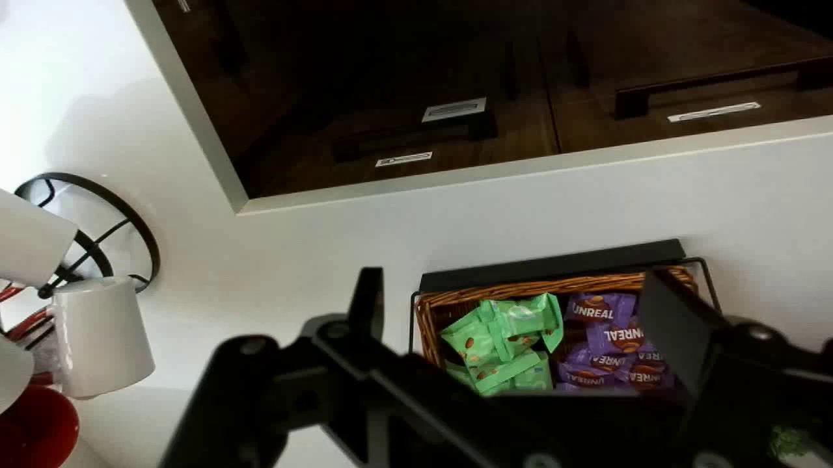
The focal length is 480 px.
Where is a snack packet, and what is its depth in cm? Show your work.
Position in the image: (466, 335)
Opposite edges: (457, 320), (484, 363)
Apparent size = √((484 − 457)² + (363 − 320)²) = 51 px
True size ≈ 6.1 cm
Distance = focal length × true size / apparent size = 480 × 6.1 / 51 = 57.4 cm
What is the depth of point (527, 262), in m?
0.546
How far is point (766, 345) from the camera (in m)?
0.110
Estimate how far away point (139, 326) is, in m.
0.531
